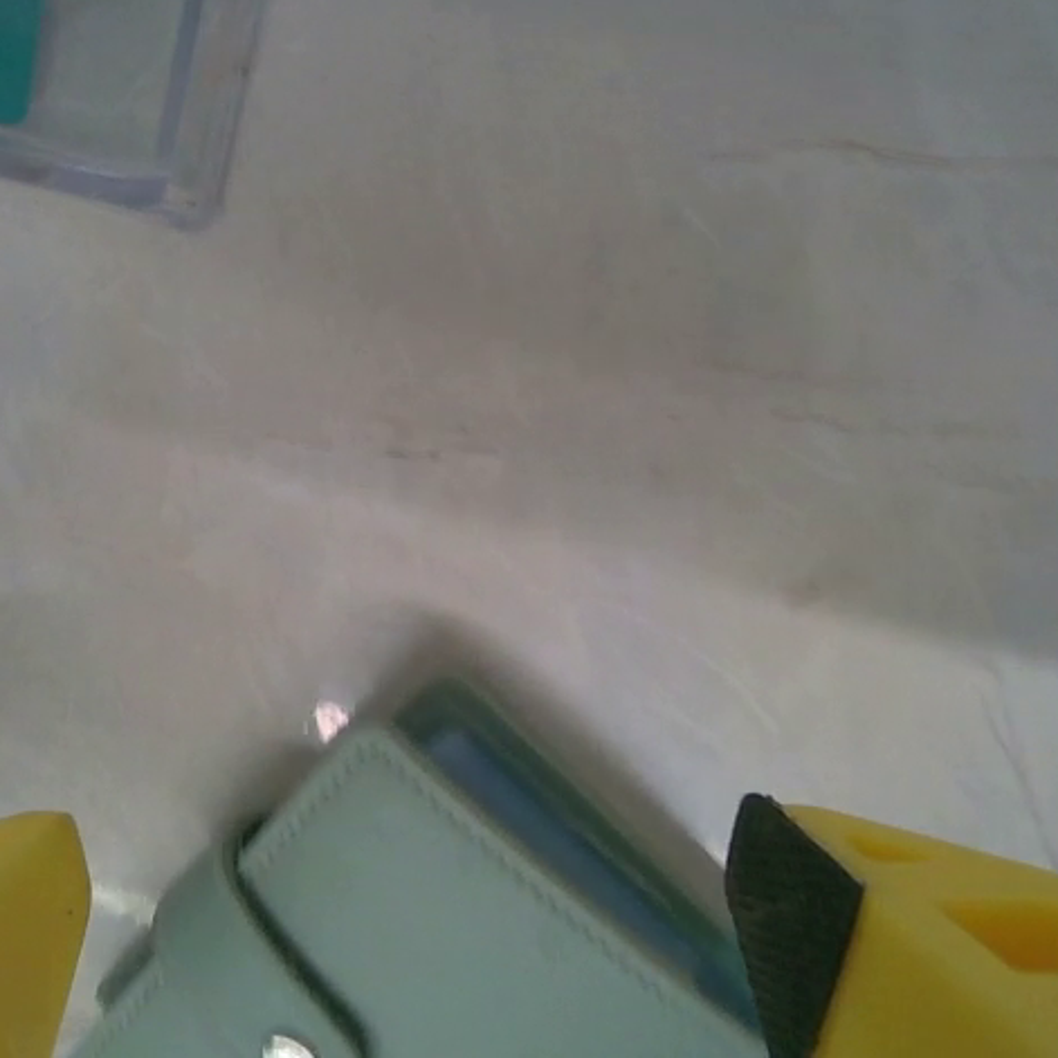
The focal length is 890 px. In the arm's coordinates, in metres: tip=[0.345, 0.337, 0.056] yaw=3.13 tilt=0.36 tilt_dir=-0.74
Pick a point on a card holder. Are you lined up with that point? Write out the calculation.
Card holder: at (376, 924)
Where the gripper would land: (487, 690)
Offset right in the image ≈ -0.015 m
Offset up in the image ≈ -0.035 m
Image right, in the arm's axes = (cos(yaw), sin(yaw)) = (cos(3.13), sin(3.13)) = (-1.000, 0.012)
Image up, in the arm's axes = (-sin(yaw), cos(yaw)) = (-0.012, -1.000)
Move = offset right · image right + offset up · image up = -0.015 · (-1.000, 0.012) + (-0.035) · (-0.012, -1.000) = (0.015, 0.035) m
New position = tip + move = (0.345, 0.337) + (0.015, 0.035) = (0.360, 0.372) m
Distance to move = √(0.015² + 0.035²) = 0.038 m
Lined up (within 0.02 m)? 0.038 ≥ 0.02, so no
